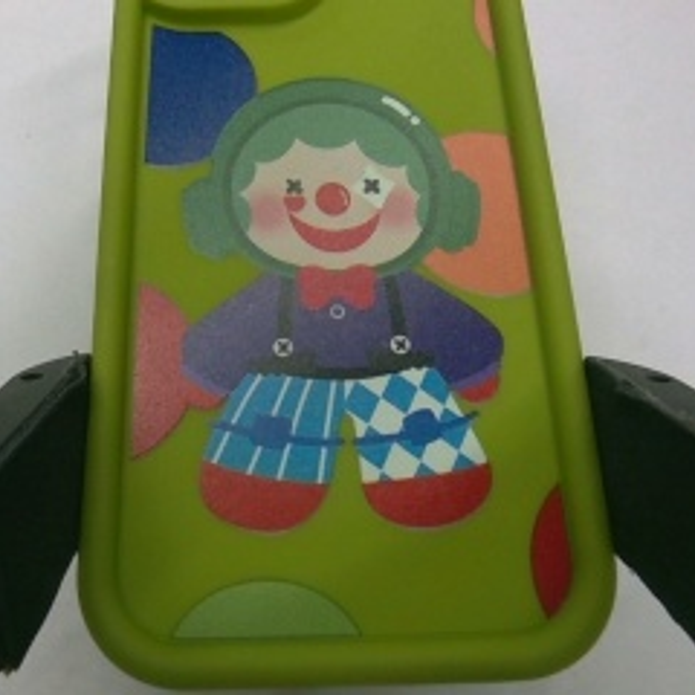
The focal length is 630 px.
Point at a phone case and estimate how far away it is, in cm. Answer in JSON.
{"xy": [346, 528], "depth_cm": 8.1}
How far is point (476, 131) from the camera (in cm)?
9.8
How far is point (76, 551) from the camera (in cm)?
8.2
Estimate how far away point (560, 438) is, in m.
0.08
